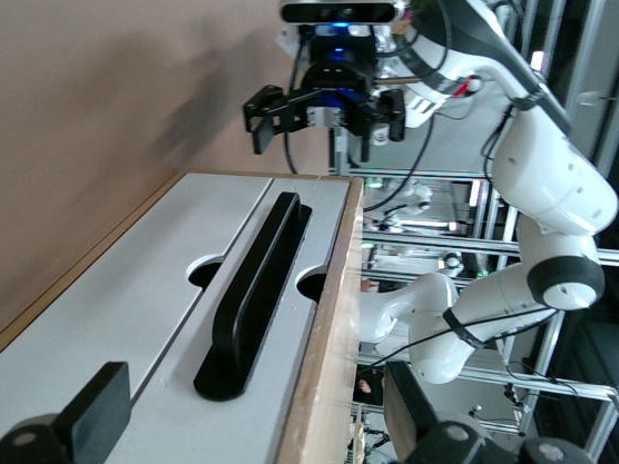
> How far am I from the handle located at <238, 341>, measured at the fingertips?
3 in
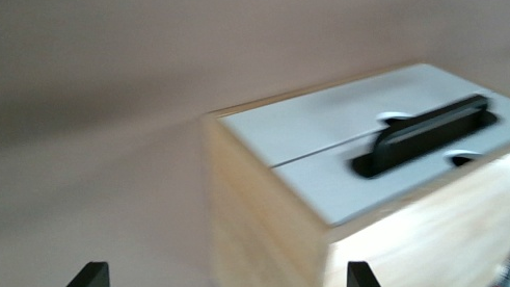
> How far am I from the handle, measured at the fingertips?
11 in
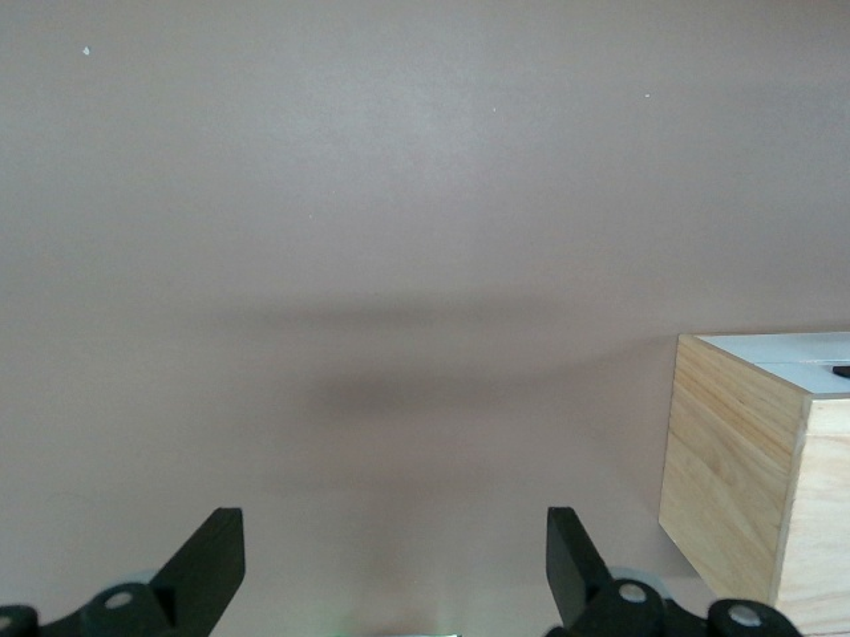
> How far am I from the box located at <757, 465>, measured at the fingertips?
18 in
